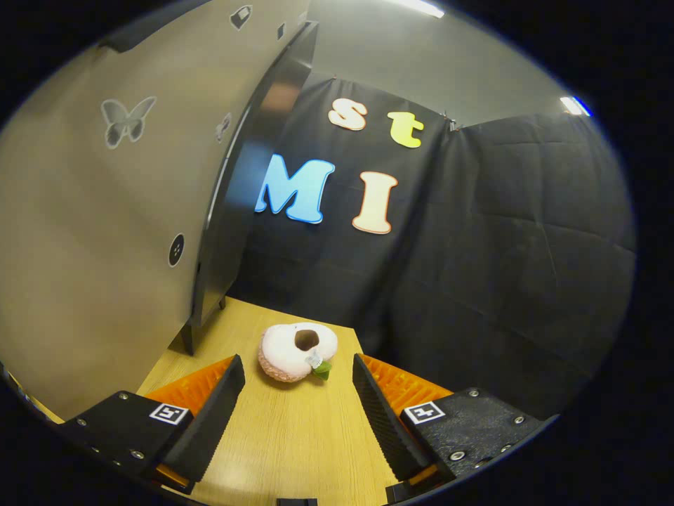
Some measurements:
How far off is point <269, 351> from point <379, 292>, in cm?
62.6 cm
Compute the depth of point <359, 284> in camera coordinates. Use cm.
90.1 cm
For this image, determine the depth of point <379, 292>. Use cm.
92.9 cm
